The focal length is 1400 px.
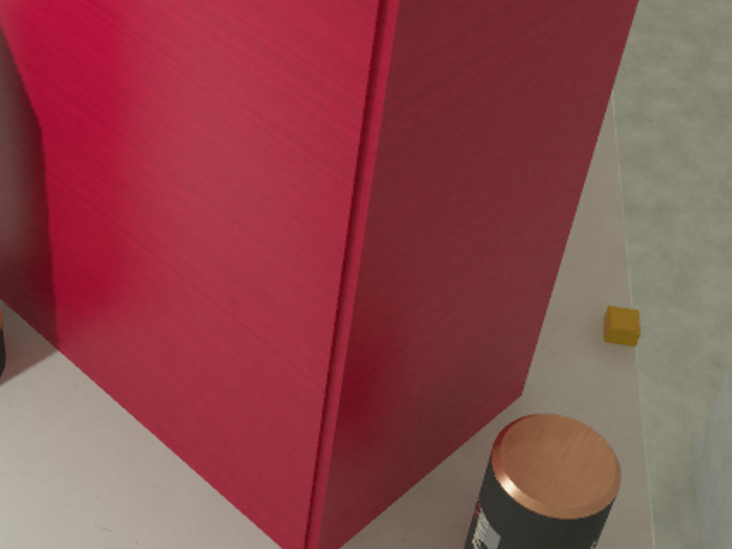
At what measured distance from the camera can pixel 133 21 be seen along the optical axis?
705mm

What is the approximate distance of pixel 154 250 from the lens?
80.6 centimetres

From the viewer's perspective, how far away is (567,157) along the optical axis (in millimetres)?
807

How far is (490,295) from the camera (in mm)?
836

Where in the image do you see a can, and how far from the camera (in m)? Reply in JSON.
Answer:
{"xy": [539, 511], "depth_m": 0.792}

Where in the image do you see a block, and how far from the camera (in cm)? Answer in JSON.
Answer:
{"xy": [622, 326], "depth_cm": 102.6}

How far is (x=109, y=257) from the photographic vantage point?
2.787 feet

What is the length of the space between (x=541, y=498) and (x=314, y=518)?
13.7 centimetres

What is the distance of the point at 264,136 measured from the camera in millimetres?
676

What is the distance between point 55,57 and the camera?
0.78 meters

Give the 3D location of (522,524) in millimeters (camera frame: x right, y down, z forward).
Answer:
(88, 141, 805)

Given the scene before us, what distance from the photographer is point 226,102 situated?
0.68 meters

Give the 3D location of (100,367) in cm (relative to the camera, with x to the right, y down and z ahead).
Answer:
(-17.9, 6.3, 93.7)
